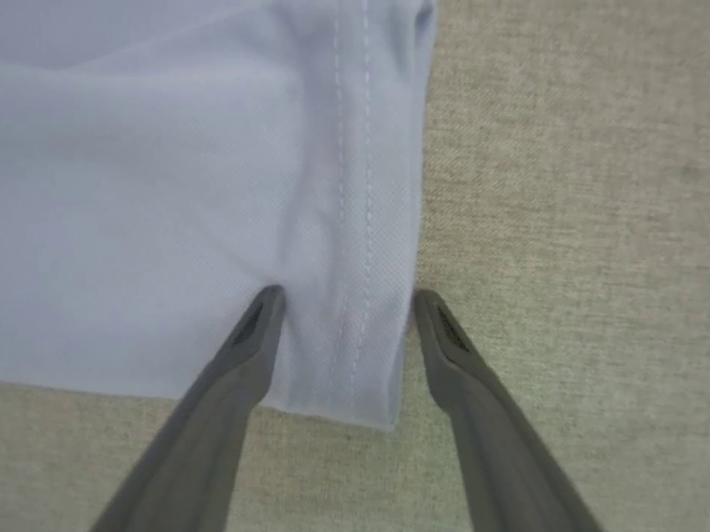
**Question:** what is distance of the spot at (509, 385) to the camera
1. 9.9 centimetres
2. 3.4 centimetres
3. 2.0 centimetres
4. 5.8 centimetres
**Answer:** 1. 9.9 centimetres

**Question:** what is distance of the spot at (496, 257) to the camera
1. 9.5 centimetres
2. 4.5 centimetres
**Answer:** 1. 9.5 centimetres

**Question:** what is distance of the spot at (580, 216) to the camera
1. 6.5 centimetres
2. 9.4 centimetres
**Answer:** 2. 9.4 centimetres

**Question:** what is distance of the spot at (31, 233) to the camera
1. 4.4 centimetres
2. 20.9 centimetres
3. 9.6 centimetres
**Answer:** 3. 9.6 centimetres

